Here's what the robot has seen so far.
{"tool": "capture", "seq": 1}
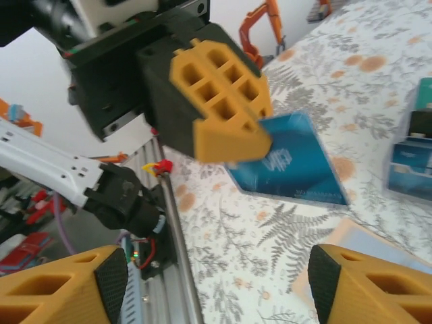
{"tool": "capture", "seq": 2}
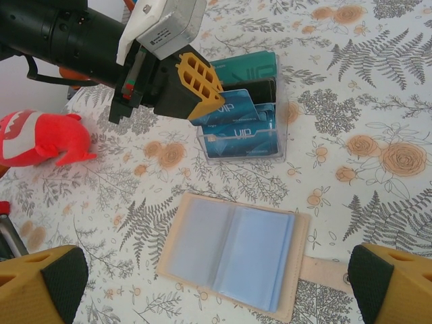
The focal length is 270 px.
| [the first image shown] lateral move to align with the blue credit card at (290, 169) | Right: 38 mm |
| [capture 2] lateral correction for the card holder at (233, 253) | Right |
